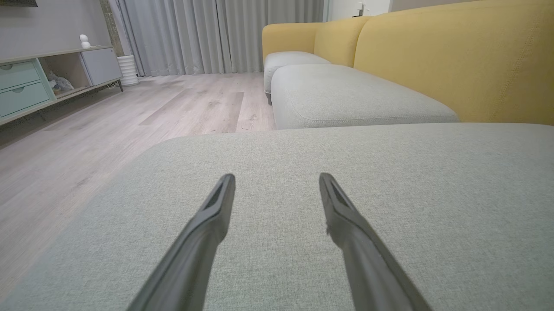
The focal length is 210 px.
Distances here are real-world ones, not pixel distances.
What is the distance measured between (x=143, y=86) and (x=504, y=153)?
10.967 ft

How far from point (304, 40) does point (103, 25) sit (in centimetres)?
248.5

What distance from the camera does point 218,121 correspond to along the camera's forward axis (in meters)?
1.576

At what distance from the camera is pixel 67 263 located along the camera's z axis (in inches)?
8.11

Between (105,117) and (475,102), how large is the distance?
7.585 feet

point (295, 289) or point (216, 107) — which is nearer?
point (295, 289)

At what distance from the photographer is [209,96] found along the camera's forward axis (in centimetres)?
220.8

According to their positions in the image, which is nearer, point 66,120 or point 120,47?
point 66,120

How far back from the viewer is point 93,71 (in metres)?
2.011

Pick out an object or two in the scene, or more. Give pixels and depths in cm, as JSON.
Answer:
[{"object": "low cabinet", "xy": [43, 81], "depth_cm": 150.0}]

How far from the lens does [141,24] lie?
3.044 metres

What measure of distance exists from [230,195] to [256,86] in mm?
2683

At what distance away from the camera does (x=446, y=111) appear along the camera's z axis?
0.677m

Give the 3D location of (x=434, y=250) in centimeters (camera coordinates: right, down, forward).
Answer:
(15.2, 8.3, 19.8)

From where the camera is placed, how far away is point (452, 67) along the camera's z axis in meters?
0.739

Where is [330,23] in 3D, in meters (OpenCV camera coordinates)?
(0.543, -1.447, 2.119)

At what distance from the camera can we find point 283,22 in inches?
127.44

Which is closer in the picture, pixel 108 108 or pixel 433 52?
pixel 433 52
